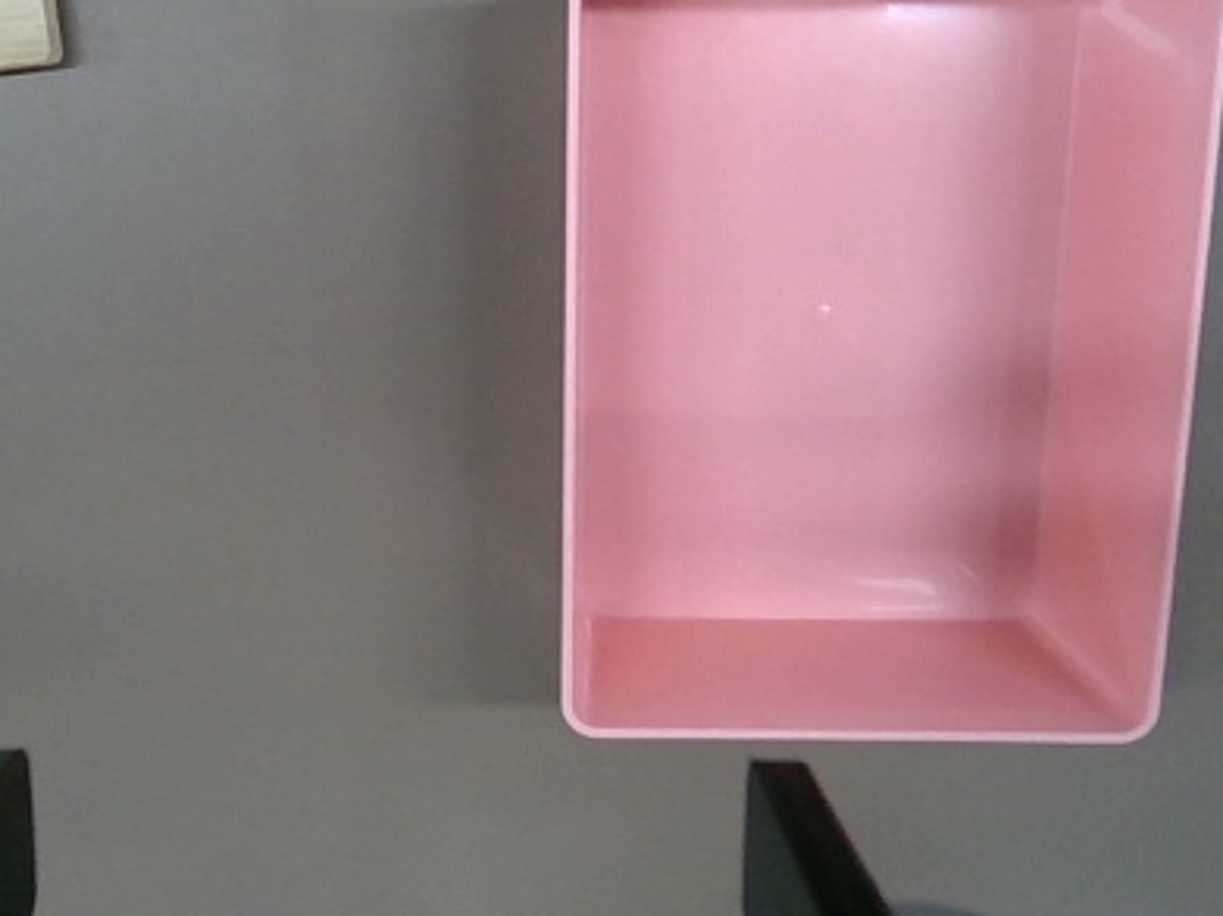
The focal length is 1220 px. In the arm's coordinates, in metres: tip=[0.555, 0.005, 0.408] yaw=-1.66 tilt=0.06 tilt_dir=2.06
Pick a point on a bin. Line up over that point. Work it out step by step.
Bin: pixel (880, 304)
Spot straight below the gripper: (493, 340)
Gap right in the image ≈ 0.177 m
Gap up in the image ≈ 0.016 m
Image right, in the arm's axes = (cos(yaw), sin(yaw)) = (cos(-1.66), sin(-1.66)) = (-0.089, -0.996)
Image up, in the arm's axes = (-sin(yaw), cos(yaw)) = (0.996, -0.089)
Move = gap right × image right + gap up × image up = 0.177 × (-0.089, -0.996) + 0.016 × (0.996, -0.089) = (0.000, -0.178) m
Target = tip + move = (0.555, 0.005) + (0.000, -0.178) = (0.555, -0.173) m
Length of the move = √(0.000² + (-0.178)²) = 0.178 m
Lined up before moving (within 0.02 m)? 0.178 ≥ 0.02, so no
